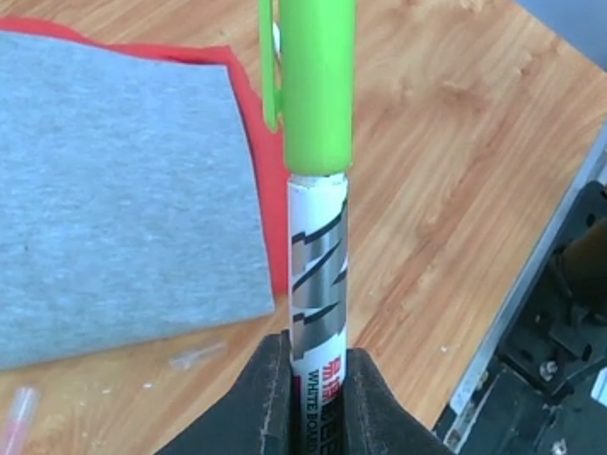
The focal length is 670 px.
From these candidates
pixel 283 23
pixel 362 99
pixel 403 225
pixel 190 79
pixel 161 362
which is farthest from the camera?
pixel 362 99

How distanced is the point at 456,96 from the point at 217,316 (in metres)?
0.299

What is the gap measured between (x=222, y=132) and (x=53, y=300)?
14.4 centimetres

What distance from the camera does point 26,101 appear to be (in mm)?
371

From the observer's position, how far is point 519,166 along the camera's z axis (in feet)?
1.747

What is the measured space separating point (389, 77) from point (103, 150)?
9.93 inches

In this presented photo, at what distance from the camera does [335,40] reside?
97mm

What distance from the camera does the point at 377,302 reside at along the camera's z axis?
0.427 m

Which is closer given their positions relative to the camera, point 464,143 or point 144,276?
point 144,276

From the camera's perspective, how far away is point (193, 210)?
0.379 m

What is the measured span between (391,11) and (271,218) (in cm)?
27.1

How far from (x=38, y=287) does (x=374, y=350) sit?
0.647 ft

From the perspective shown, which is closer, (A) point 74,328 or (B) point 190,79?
(A) point 74,328

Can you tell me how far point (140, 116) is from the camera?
393mm

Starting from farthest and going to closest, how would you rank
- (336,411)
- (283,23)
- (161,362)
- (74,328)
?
(161,362) > (74,328) > (336,411) > (283,23)

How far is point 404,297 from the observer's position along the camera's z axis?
1.429ft

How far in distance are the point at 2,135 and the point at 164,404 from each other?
0.544ft

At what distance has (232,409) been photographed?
0.336 feet

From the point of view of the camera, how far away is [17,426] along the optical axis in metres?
0.320

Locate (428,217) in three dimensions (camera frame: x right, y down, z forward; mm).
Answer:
(89, -7, 475)

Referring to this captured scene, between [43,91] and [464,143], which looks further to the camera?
[464,143]

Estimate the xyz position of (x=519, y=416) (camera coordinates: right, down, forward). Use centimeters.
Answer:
(13.9, 12.2, 41.8)

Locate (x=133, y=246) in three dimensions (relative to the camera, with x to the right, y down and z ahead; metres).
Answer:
(-0.089, 0.010, 0.355)
